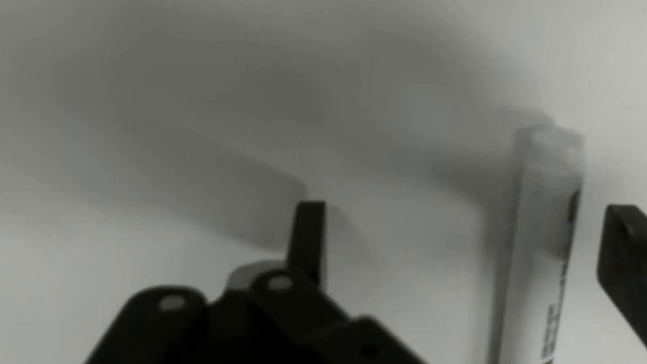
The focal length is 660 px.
* **deeper object, point x=485, y=29 vs point x=361, y=262:** point x=361, y=262
* **pixel of the marker:** x=541, y=258
